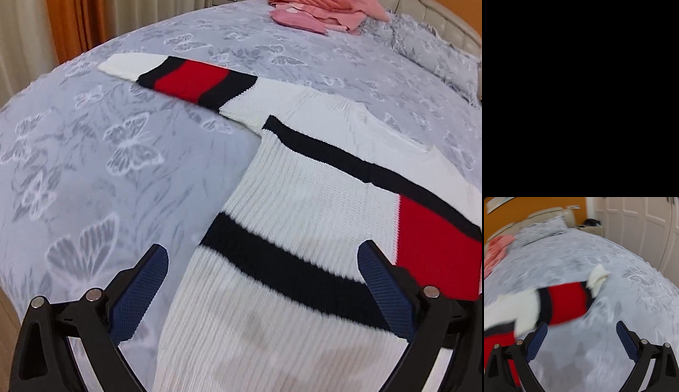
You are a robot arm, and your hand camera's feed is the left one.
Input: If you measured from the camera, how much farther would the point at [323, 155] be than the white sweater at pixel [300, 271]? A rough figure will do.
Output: 10 centimeters.
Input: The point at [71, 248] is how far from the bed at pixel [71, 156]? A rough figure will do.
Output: 14 centimeters.
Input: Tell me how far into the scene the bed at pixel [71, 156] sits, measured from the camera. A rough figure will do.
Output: 27 centimeters.
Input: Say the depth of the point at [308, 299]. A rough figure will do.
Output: 21 centimeters.
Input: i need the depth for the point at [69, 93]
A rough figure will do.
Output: 35 centimeters.
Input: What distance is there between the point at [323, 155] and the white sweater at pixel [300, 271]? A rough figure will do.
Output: 18 centimeters.
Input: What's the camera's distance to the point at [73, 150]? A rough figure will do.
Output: 28 centimeters.
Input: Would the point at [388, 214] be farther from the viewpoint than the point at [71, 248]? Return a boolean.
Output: True
